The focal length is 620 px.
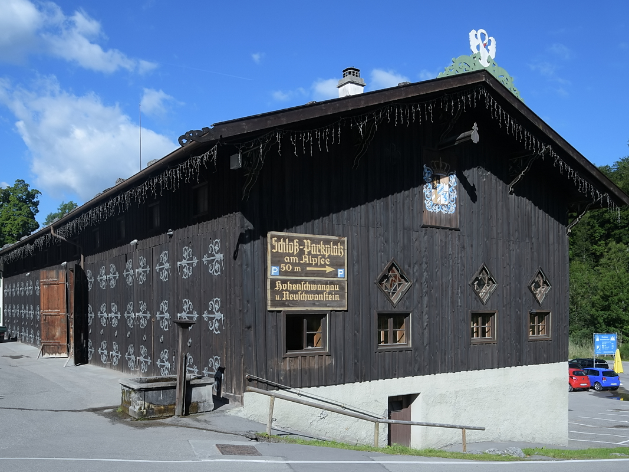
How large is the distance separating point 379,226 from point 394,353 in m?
2.94

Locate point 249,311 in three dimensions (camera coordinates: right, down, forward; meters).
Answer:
(-1.26, 1.46, 11.91)

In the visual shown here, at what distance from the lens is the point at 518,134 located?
16747 mm

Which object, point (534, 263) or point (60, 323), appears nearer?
point (534, 263)

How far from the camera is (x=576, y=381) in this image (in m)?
35.1

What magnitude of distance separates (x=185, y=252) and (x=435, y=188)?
6367 mm

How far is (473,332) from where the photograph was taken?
1627 centimetres

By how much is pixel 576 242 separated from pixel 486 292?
212 feet

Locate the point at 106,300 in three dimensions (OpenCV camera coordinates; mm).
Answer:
(-6350, 1975, 18944)

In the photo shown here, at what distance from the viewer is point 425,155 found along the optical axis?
15459mm

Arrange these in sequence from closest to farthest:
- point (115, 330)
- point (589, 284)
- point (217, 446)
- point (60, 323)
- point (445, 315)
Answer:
point (217, 446) → point (445, 315) → point (115, 330) → point (60, 323) → point (589, 284)

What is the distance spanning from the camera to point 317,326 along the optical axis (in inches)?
515

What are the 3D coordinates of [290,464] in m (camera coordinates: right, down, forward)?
(-0.32, 3.12, 8.46)

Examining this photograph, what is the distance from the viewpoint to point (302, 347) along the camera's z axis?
12774 mm

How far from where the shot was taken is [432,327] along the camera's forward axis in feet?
49.7

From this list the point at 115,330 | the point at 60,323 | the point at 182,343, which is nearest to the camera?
the point at 182,343

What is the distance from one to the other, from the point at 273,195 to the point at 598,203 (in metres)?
11.4

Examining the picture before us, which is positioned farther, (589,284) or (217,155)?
(589,284)

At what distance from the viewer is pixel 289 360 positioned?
489 inches

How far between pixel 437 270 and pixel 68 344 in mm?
13605

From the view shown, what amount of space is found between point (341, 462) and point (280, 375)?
345 cm

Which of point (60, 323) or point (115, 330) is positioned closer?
point (115, 330)

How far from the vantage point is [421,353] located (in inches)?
585
